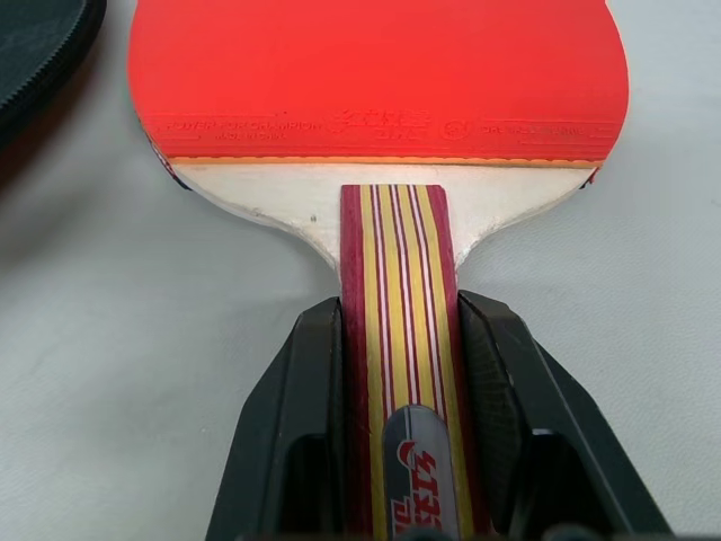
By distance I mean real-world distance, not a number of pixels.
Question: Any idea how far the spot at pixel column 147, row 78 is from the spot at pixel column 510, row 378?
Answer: 4.4 inches

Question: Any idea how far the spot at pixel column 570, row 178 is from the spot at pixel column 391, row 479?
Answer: 3.5 inches

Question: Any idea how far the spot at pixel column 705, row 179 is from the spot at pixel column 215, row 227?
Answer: 5.8 inches

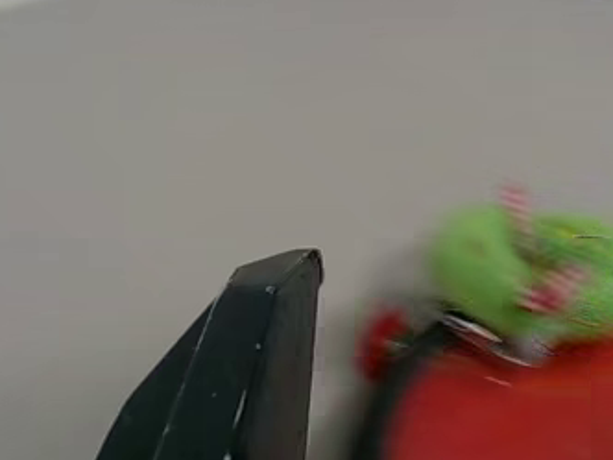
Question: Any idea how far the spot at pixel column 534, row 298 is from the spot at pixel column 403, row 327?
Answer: 1.9 inches

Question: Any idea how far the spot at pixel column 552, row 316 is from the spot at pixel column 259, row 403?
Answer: 6.9 inches

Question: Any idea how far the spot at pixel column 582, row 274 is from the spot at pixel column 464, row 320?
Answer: 1.6 inches

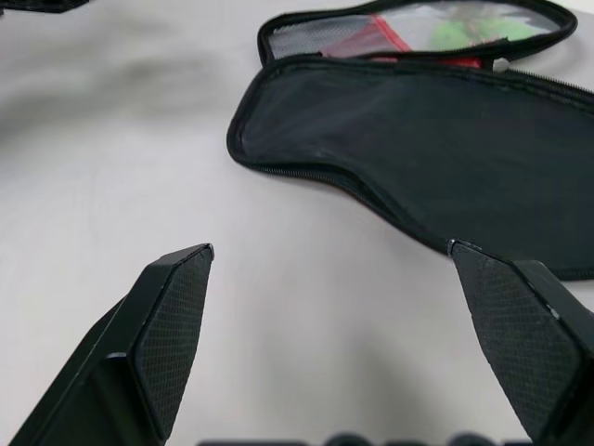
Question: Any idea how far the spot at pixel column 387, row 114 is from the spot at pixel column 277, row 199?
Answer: 4.0 inches

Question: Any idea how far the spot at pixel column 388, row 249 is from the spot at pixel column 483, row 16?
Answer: 11.4 inches

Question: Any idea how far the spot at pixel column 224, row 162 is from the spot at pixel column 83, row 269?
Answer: 4.2 inches

